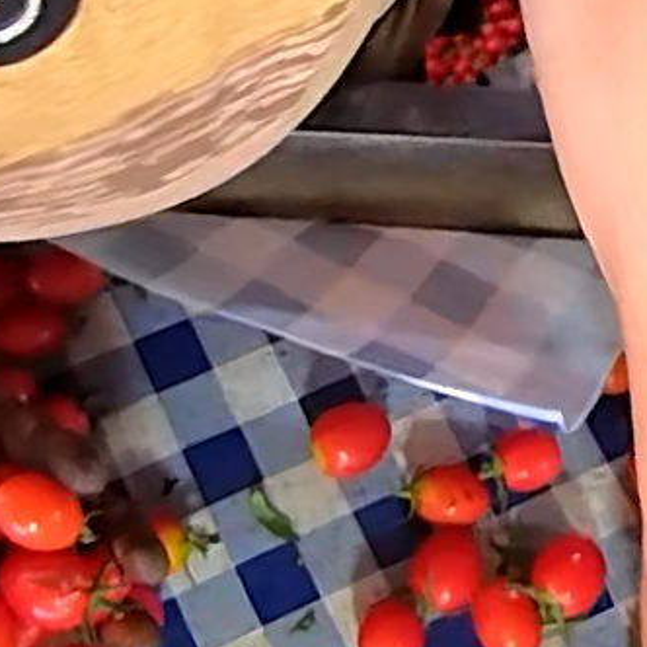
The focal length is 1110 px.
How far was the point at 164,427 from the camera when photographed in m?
0.43

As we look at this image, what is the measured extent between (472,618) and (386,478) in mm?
62

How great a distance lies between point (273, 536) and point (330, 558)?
0.90 inches

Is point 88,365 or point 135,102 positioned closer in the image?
point 135,102

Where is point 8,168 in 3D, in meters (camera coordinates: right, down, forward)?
(-0.068, -0.033, 0.242)

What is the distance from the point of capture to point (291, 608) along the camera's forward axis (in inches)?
16.00

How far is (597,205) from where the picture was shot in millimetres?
323

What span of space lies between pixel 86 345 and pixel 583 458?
0.653 feet

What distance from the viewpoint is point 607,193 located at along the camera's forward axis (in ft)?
1.04

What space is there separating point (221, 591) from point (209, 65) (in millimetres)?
234

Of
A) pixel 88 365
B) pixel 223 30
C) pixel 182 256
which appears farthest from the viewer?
pixel 88 365

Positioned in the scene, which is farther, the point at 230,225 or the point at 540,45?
the point at 230,225

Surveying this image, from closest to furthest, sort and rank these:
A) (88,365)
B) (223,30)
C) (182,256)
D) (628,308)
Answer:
(223,30) → (628,308) → (182,256) → (88,365)

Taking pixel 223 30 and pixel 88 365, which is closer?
pixel 223 30

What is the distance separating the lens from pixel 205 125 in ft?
0.81

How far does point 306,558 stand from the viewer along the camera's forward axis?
1.350 feet

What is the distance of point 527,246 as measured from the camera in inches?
16.40

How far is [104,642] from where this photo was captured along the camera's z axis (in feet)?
1.09

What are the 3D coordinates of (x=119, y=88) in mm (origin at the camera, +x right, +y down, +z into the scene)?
(-41, -48, 228)

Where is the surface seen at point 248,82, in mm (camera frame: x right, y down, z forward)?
(-16, -52, 241)

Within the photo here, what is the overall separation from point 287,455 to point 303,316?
7.1 cm

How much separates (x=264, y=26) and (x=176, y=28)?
19 millimetres

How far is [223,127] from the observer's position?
0.25m
